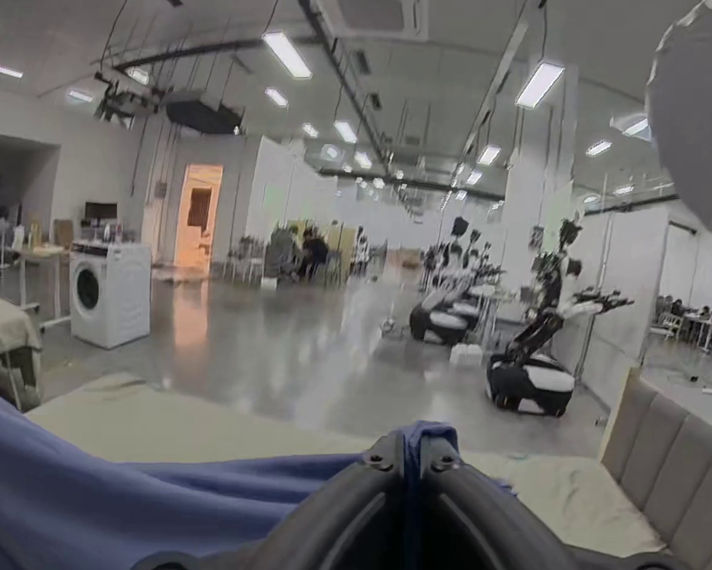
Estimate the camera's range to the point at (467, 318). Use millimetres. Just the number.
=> 4383
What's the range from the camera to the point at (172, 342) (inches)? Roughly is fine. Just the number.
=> 117
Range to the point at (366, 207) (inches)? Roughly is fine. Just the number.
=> 310
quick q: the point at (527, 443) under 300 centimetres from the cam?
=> Yes
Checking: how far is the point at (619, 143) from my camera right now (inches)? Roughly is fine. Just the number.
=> 240
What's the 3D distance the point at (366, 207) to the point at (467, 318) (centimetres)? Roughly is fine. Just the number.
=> 432
